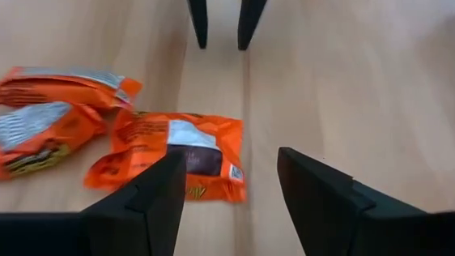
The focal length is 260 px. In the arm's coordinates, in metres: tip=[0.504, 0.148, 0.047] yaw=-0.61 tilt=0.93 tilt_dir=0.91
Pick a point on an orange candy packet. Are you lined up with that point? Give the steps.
Orange candy packet: pixel (0, 150)
Going straight down, the gripper lands at: (223, 183)
Gap right in the picture ≈ -0.111 m
Gap up in the picture ≈ 0.010 m
Picture right, in the arm's axes = (cos(yaw), sin(yaw)) = (cos(-0.61), sin(-0.61)) = (0.820, -0.573)
Picture up, in the arm's axes = (-sin(yaw), cos(yaw)) = (0.573, 0.820)
Move = gap right × picture right + gap up × picture up = -0.111 × (0.820, -0.573) + 0.010 × (0.573, 0.820) = (-0.085, 0.072) m
Target = tip + move = (0.504, 0.148) + (-0.085, 0.072) = (0.419, 0.220) m
Distance to move = √((-0.085)² + 0.072²) = 0.111 m
Lined up (within 0.02 m)? 0.111 ≥ 0.02, so no
